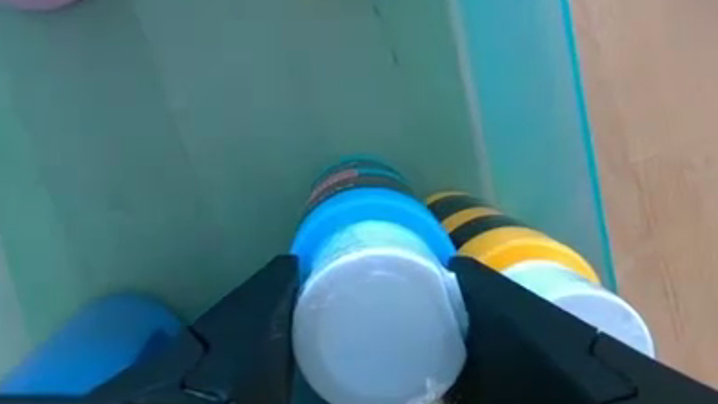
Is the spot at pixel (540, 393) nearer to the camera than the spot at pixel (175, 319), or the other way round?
The spot at pixel (540, 393).
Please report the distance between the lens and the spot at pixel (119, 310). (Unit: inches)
7.1 in.
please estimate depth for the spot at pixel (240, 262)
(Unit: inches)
7.8 in.
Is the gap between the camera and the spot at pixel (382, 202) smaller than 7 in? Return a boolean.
True
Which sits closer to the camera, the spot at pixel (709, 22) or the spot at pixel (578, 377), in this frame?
The spot at pixel (578, 377).
